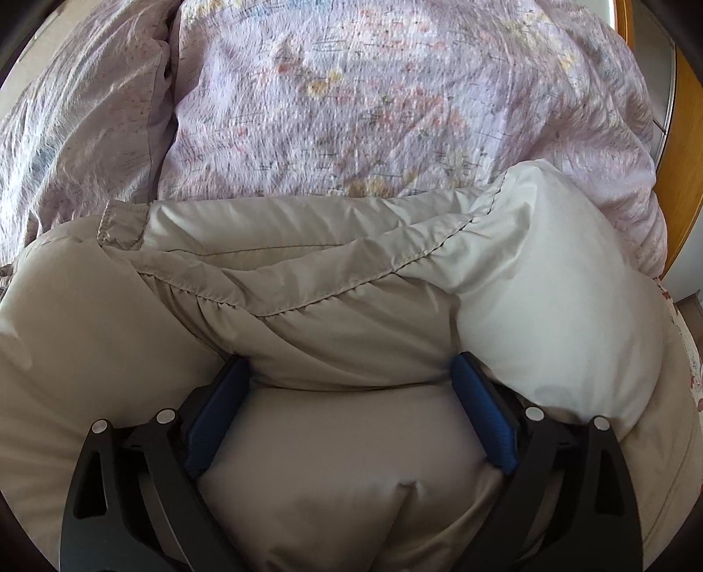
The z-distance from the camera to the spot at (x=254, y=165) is 13.7 cm.
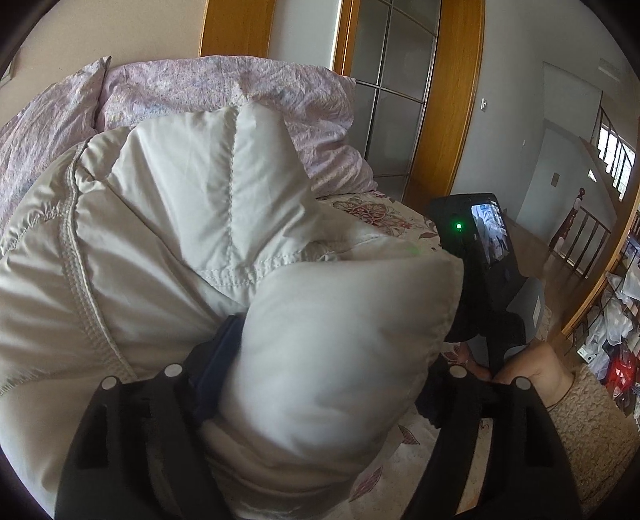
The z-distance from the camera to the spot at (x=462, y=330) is 14.7 cm.
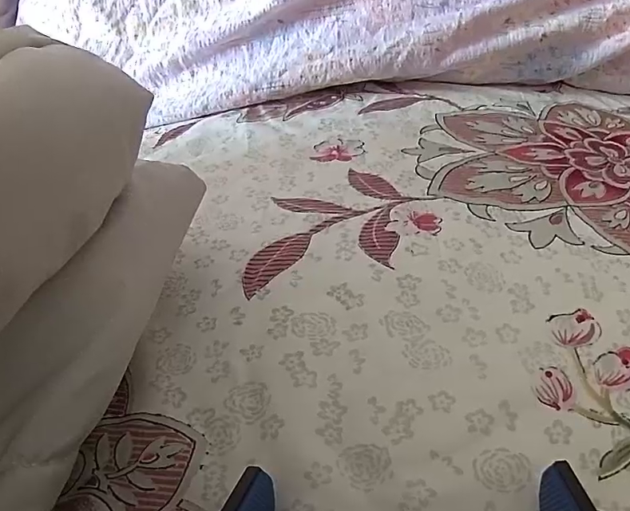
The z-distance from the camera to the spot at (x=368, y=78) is 29.0 cm.
